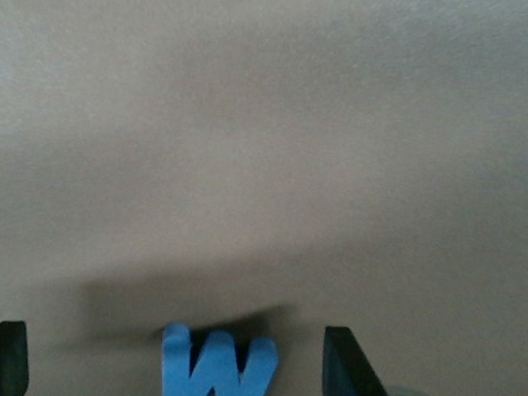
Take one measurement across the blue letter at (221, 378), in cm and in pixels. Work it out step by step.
True span ≈ 3.5 cm
Opposite edges: (162, 371), (268, 385)
Span in pixels = √((268 − 162)² + (385 − 371)²) = 107 px
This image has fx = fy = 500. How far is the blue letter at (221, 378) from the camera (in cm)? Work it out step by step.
Depth = focal length × true span / span in pixels = 500 × 3.5 / 107 = 16.4 cm
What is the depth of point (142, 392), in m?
0.174
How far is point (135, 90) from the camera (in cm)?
15.6
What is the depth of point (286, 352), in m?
0.172
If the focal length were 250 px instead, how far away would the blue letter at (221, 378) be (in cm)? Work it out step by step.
Depth = focal length × true span / span in pixels = 250 × 3.5 / 107 = 8.2 cm
